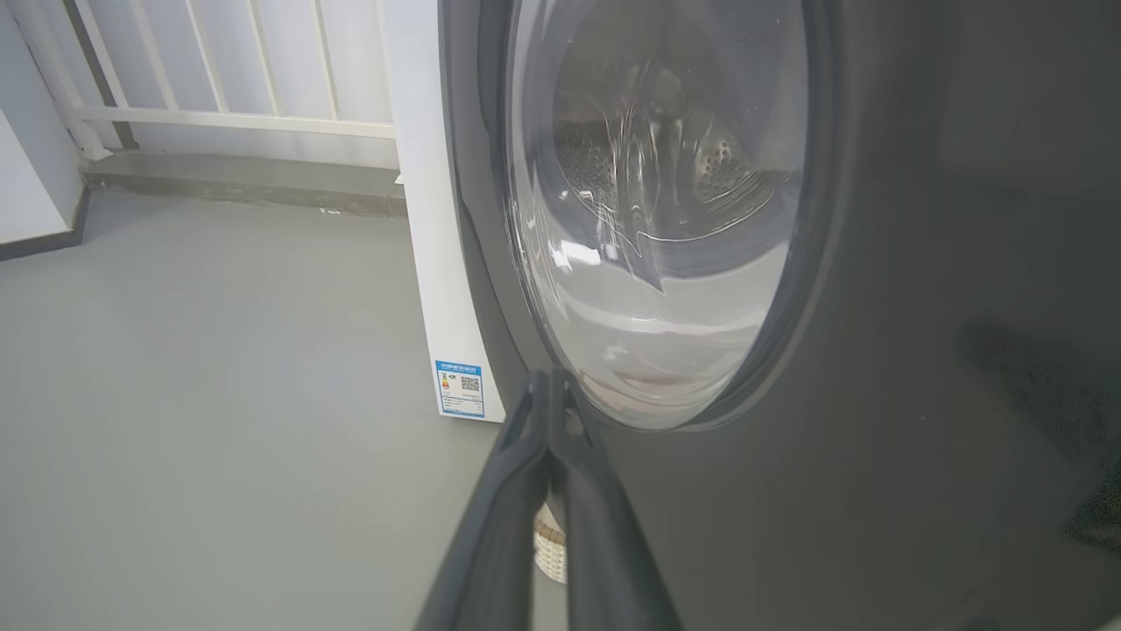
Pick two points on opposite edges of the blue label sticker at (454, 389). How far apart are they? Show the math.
True size ~ 6.2 cm
Opposite edges: (439, 390), (481, 388)
Size in pixels = sqrt((481 - 439)**2 + (390 - 388)**2) = 42 px
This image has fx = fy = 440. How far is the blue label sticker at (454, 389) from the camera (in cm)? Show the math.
Distance from the camera = focal length * true size / size in pixels = 440 * 6.2 / 42 = 65.0 cm
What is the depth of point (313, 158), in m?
1.250
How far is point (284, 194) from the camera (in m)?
1.177
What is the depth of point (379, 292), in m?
0.925
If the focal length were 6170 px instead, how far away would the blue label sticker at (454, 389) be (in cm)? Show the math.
Distance from the camera = focal length * true size / size in pixels = 6170 * 6.2 / 42 = 910.8 cm
